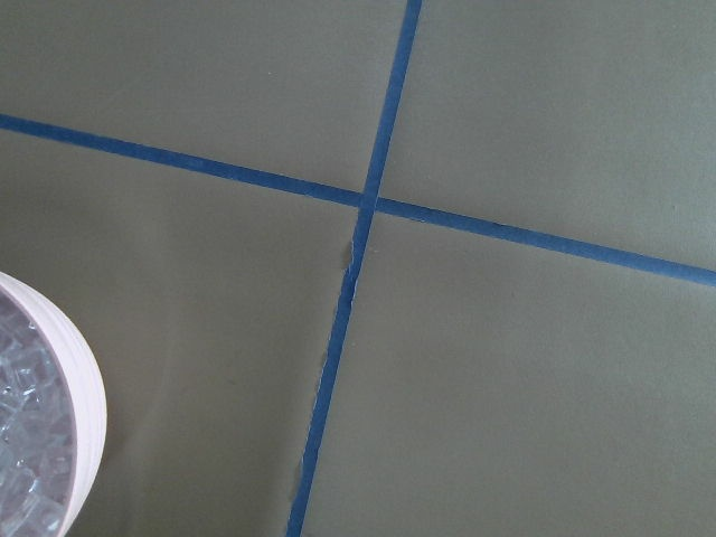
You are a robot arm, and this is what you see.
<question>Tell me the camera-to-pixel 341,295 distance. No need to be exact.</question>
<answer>~353 millimetres</answer>
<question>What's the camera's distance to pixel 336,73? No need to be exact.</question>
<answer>~357 millimetres</answer>
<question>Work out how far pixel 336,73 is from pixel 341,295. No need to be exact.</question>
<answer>~154 millimetres</answer>
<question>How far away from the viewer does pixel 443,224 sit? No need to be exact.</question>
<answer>~354 millimetres</answer>
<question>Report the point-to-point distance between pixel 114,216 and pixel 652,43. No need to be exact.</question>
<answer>~390 millimetres</answer>
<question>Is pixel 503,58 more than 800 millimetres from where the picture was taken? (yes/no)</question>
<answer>no</answer>
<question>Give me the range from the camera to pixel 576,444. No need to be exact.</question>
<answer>~349 millimetres</answer>
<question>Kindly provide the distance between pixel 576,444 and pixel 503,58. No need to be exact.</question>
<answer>~268 millimetres</answer>
